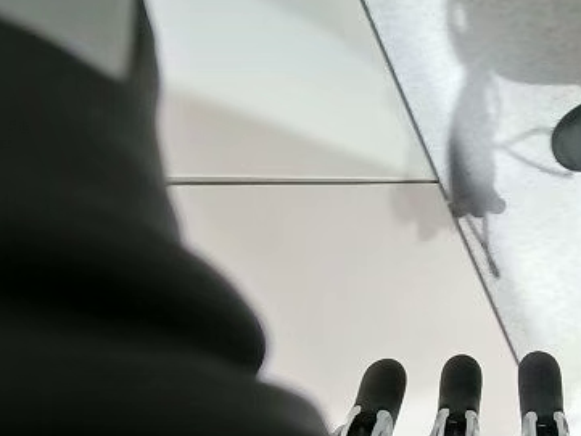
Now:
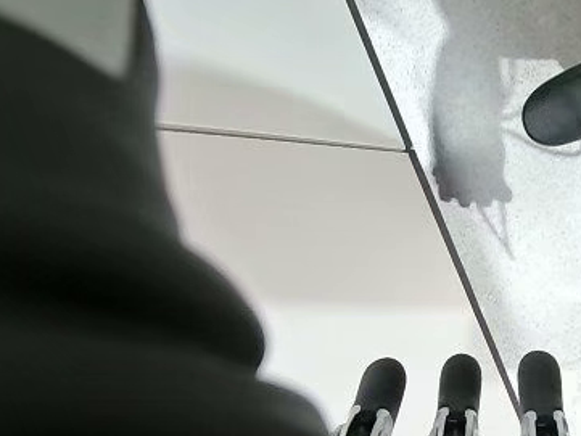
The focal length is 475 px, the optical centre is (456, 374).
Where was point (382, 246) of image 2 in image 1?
[419, 283]
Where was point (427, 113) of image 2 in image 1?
[451, 142]
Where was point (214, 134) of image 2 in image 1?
[258, 178]
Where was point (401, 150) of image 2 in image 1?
[428, 180]
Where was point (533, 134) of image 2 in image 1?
[562, 160]
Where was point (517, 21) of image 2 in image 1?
[544, 48]
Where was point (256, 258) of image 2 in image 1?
[303, 307]
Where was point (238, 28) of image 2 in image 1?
[275, 65]
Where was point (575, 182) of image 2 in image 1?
out of view
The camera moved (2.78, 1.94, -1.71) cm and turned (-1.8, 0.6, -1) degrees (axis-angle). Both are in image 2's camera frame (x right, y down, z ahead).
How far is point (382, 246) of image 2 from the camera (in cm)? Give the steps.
In image 1: (419, 283)
Lens distortion: small
With the camera's turn undone = (419, 283) rotated by (1.8, -0.6, 1) degrees = (415, 267)
Disparity in x = 415 - 382 = 33 px
Pixels from centre = 415 - 456 = -41 px
Depth = (focal length * move right - pixels from centre * move ahead) / disparity = (475 * 2.78 - (-41) * (-1.71)) / 33 = (1320.5 - 70.11) / 33 = 1250.39 / 33 = 37.9 cm
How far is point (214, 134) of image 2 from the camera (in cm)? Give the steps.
In image 1: (258, 178)
Lens distortion: small
With the camera's turn undone = (258, 178) rotated by (1.8, -0.6, 1) degrees = (253, 156)
Disparity in x = 253 - 214 = 39 px
Pixels from centre = 253 - 456 = -203 px
Depth = (focal length * move right - pixels from centre * move ahead) / disparity = (475 * 2.78 - (-203) * (-1.71)) / 39 = (1320.5 - 347.13) / 39 = 973.37 / 39 = 25.0 cm
